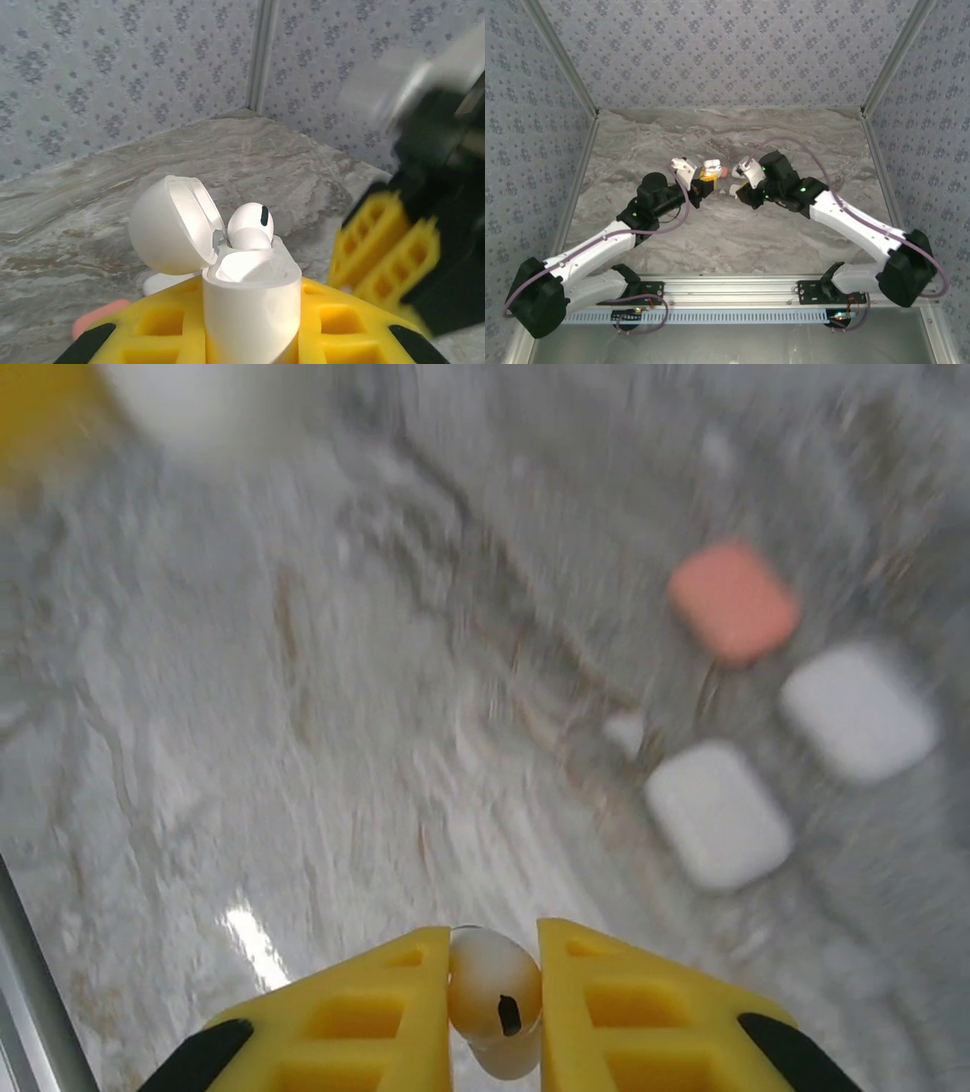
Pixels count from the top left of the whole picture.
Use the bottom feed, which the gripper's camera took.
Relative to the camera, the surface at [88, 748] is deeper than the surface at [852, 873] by 0.086 m.
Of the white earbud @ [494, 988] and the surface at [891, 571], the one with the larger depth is the surface at [891, 571].
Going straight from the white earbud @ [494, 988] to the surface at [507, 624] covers 0.252 m.
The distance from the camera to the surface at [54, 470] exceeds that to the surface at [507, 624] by 0.109 m.
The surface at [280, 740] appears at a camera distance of 0.315 m.
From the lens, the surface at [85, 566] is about 0.385 m away.
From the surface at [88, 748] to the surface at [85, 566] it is 0.134 m.
